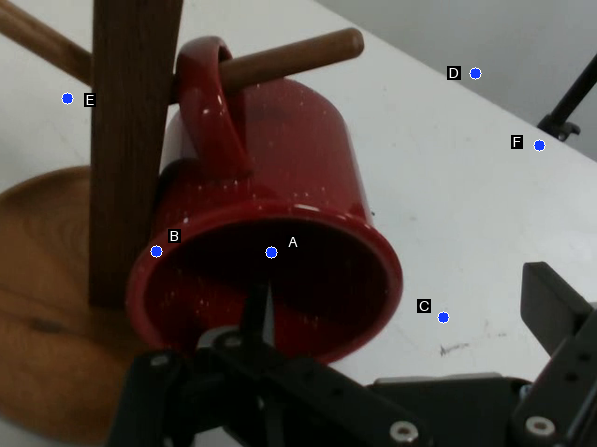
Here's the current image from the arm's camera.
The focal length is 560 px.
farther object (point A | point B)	point A
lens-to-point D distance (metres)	0.918
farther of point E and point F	point F
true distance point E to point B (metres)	0.228
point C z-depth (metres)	0.338
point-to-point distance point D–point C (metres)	0.683
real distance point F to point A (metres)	0.322
